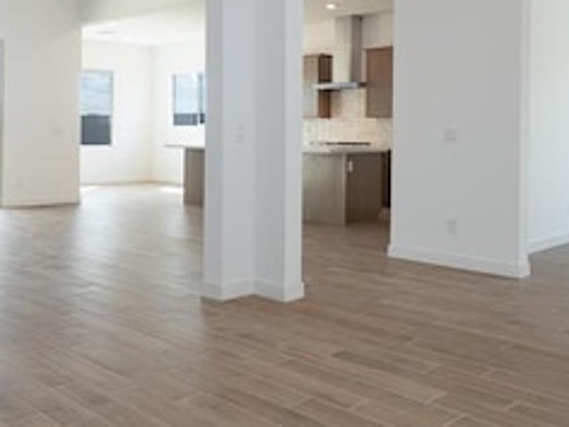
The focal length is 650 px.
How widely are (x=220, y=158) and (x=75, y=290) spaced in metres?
1.32

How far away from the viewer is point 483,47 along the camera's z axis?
17.3ft

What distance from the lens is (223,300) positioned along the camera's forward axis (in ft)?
14.0

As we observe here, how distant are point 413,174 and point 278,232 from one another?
1942 mm

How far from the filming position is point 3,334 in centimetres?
339

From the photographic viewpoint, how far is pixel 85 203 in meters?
9.24

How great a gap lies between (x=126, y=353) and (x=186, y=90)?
10.4m

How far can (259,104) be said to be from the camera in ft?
14.3

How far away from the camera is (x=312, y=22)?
33.9ft

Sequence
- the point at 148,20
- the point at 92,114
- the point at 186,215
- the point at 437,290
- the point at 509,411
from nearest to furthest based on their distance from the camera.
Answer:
the point at 509,411 → the point at 437,290 → the point at 186,215 → the point at 148,20 → the point at 92,114

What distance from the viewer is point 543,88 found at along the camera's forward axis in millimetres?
6444

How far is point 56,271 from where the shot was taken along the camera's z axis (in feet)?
16.0

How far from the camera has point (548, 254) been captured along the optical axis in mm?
6381

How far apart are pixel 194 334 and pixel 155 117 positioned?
1029cm

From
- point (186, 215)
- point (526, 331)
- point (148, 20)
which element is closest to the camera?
point (526, 331)

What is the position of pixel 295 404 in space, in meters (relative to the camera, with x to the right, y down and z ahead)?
(0.02, 0.74, 2.72)

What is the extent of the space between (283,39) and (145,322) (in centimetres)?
194

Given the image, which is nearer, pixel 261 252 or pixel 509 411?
pixel 509 411

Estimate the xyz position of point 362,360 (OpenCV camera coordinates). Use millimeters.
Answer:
(348, 675, 3261)

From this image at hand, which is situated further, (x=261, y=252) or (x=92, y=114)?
(x=92, y=114)

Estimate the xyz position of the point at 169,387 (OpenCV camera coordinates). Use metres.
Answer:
(-0.50, 0.71, 2.82)

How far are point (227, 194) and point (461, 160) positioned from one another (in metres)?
2.21

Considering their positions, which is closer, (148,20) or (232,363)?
(232,363)
